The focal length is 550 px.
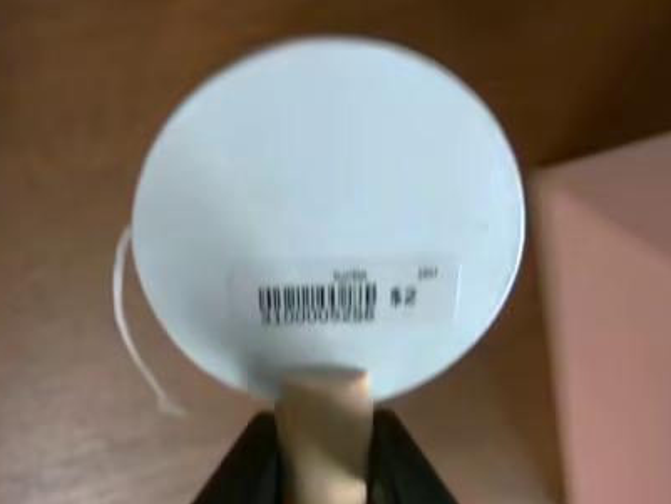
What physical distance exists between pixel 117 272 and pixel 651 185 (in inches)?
6.21

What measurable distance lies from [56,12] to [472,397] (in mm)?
184

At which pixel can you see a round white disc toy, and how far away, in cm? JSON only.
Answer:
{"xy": [328, 195], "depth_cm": 7.4}

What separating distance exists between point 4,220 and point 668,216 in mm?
181

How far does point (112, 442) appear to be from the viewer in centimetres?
19.7

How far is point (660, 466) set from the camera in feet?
0.480

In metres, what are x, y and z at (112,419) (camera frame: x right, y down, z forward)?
(-0.079, 0.060, 0.193)

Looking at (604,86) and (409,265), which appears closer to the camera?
(409,265)

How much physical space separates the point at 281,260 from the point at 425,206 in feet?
0.070

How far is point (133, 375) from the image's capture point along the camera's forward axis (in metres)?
0.186

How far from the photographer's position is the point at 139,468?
8.00 inches

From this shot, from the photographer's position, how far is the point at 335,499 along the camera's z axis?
0.255 feet

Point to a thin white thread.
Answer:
(119,298)

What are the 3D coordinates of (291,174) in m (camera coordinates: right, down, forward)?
(-0.006, -0.010, 0.073)

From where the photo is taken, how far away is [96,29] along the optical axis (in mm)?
141

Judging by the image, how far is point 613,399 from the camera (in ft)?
0.540

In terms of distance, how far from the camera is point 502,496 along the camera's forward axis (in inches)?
9.06

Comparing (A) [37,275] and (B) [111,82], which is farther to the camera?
(A) [37,275]

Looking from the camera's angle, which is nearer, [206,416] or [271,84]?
[271,84]
